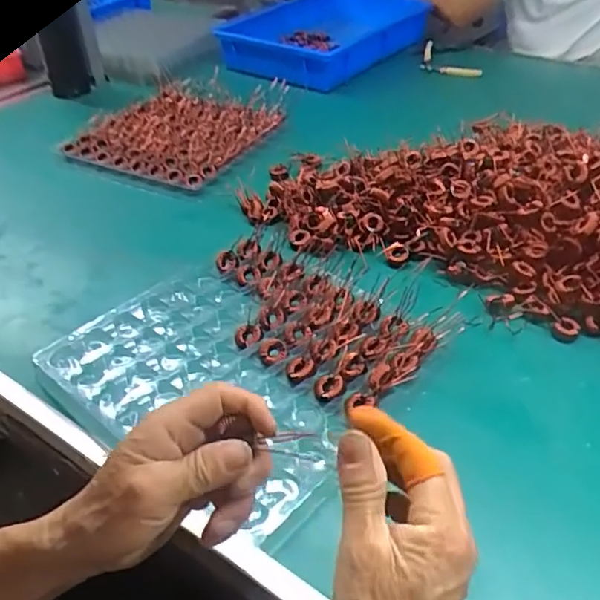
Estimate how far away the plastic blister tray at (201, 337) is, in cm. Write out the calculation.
Endpoints: (101, 314), (318, 490)
Actual size ≈ 26.4 cm
Apparent size = √((318 - 101)² + (490 - 314)²) = 279 px
Focal length ≈ 570 px
Distance = focal length · actual size / apparent size = 570 · 26.4 / 279 = 53.9 cm
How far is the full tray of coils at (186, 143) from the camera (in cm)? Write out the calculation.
Endpoints: (60, 149), (284, 115)
Actual size ≈ 34.9 cm
Apparent size = √((284 - 60)² + (149 - 115)²) = 227 px
Distance = focal length · actual size / apparent size = 570 · 34.9 / 227 = 87.6 cm
